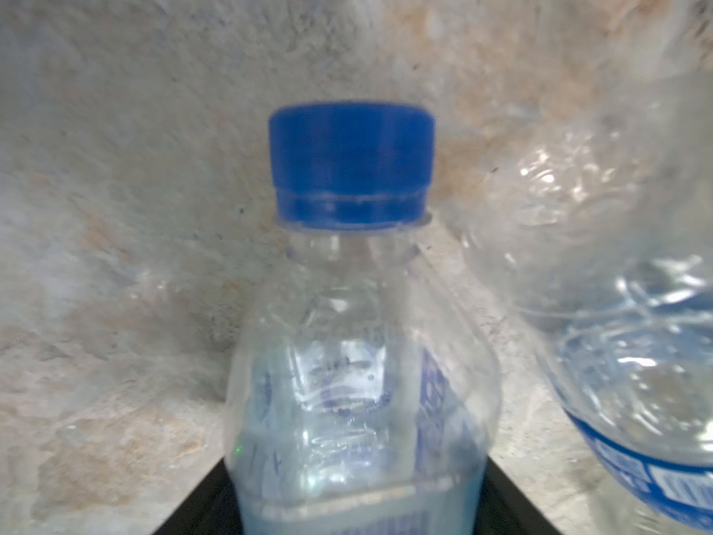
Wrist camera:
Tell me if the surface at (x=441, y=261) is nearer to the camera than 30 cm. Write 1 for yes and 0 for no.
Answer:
1
